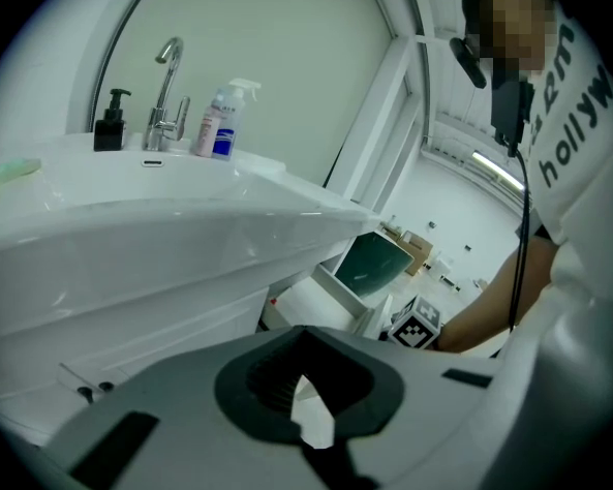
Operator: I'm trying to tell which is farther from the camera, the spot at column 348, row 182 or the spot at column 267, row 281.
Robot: spot at column 348, row 182
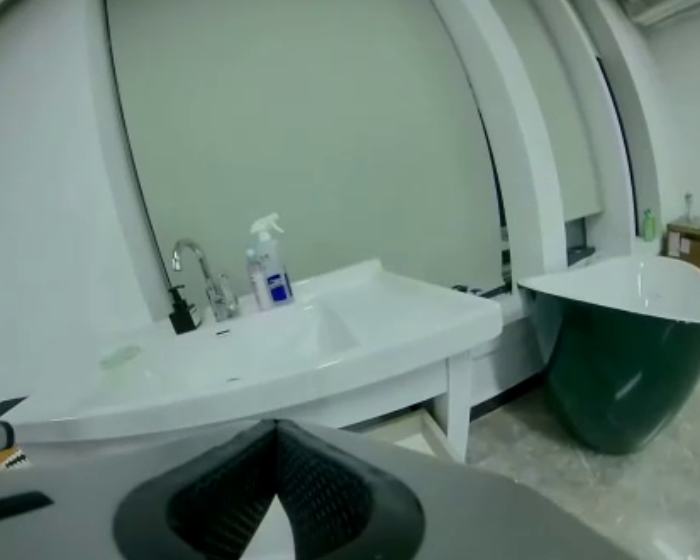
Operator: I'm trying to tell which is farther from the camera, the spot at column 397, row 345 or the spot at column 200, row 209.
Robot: spot at column 200, row 209
